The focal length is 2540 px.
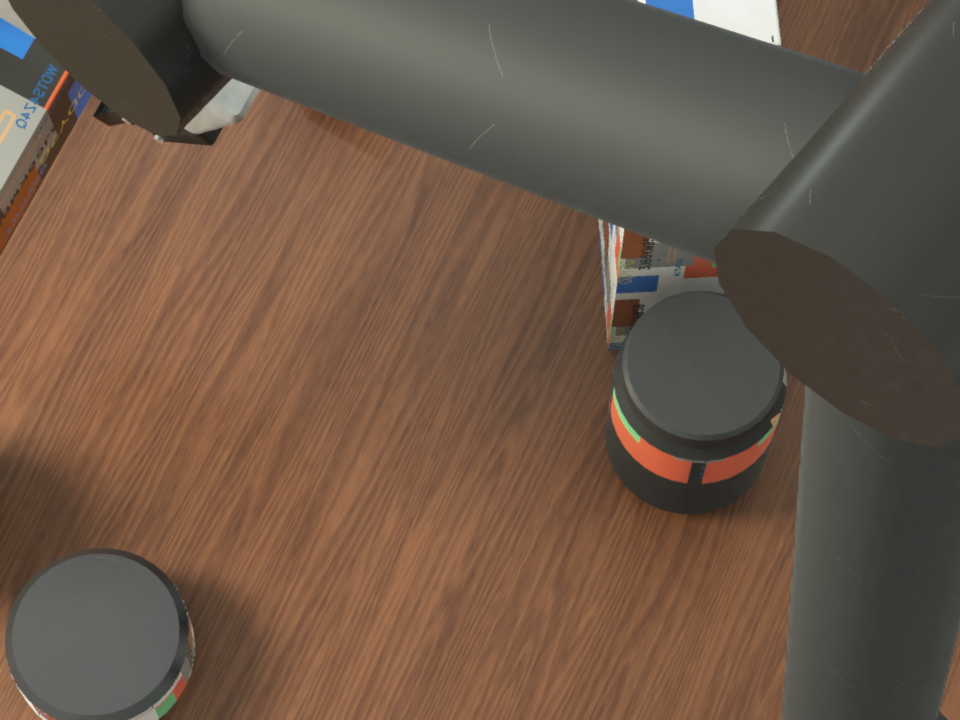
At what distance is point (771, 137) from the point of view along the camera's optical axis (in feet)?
2.044

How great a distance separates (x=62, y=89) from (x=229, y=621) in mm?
290

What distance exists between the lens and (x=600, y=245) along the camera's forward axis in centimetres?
127.8

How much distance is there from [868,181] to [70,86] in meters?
0.542

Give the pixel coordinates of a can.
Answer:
(100, 639)

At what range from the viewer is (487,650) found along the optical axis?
1204 mm

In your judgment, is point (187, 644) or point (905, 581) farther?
point (187, 644)

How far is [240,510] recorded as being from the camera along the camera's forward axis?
1230 millimetres

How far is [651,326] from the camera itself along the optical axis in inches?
45.48

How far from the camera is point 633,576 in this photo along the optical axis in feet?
3.995

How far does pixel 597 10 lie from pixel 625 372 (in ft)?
1.606

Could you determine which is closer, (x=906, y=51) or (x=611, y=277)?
(x=906, y=51)

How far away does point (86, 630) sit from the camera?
46.09 inches

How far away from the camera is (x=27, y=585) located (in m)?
1.181

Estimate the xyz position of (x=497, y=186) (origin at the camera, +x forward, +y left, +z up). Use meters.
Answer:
(1.295, -0.009, 0.088)

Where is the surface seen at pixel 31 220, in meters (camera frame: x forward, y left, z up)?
(1.287, 0.227, 0.071)

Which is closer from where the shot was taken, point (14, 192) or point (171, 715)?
point (14, 192)

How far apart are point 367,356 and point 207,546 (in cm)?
12.4
